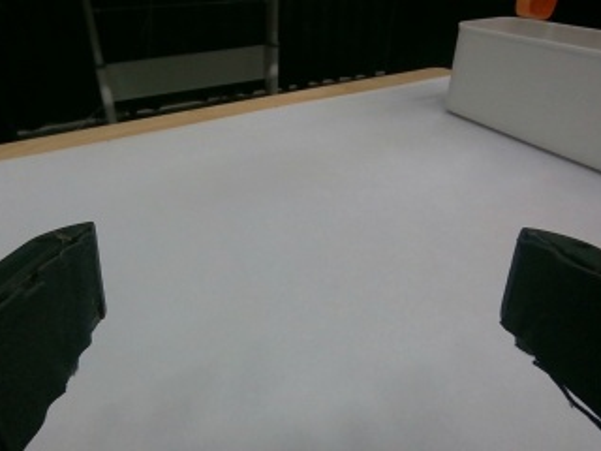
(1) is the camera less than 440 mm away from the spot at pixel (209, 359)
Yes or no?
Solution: yes
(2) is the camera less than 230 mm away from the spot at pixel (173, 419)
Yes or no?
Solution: yes
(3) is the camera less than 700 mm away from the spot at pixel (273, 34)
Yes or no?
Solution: no
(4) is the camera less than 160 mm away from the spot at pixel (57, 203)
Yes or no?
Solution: no
